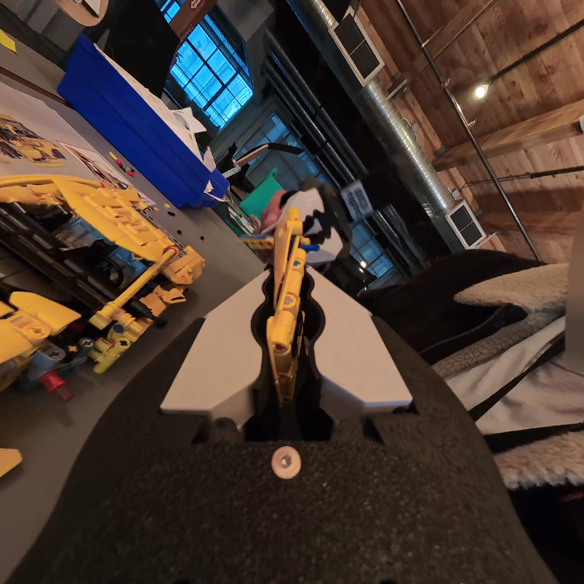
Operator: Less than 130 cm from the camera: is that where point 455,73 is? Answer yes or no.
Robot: No.
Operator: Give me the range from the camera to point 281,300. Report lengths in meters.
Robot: Roughly 0.097 m from the viewpoint.
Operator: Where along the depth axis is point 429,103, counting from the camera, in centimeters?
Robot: 330.4 cm.
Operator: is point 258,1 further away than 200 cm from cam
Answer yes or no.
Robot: Yes.
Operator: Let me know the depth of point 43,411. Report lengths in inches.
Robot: The camera is 4.7 in from point 43,411.
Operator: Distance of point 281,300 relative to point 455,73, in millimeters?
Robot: About 4076 mm, straight-line.
